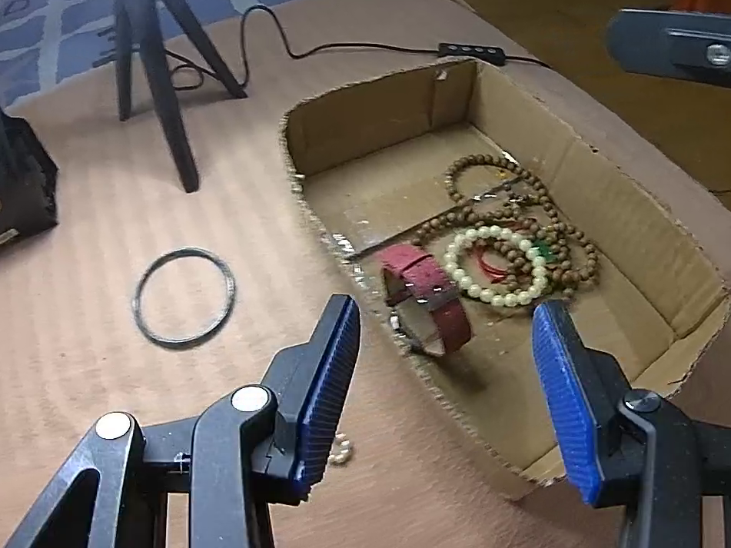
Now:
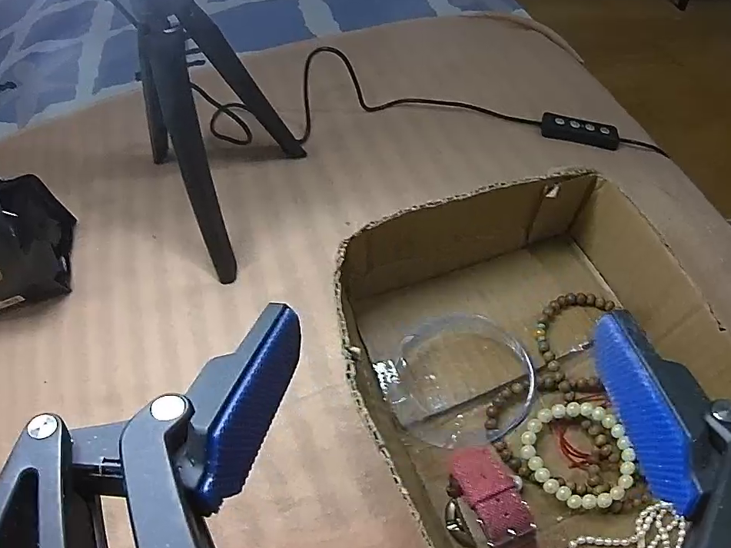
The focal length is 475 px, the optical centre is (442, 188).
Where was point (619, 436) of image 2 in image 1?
[526, 251]
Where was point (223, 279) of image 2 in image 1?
[188, 189]
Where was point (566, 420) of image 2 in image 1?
[481, 244]
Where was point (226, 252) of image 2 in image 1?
[191, 167]
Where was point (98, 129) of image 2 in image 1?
[68, 104]
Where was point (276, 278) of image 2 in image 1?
[232, 179]
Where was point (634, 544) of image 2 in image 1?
hidden
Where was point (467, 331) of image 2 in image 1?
[389, 189]
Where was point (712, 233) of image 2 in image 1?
[597, 118]
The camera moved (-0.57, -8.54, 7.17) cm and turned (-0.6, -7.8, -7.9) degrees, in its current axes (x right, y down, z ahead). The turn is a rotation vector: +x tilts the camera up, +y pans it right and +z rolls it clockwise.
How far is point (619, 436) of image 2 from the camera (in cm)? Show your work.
Match in image 1: (526, 251)
Lens distortion: too large to triangulate
Depth ≈ 21.2 cm
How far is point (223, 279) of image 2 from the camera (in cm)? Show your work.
Match in image 1: (188, 189)
Lens distortion: too large to triangulate
Depth ≈ 27.0 cm
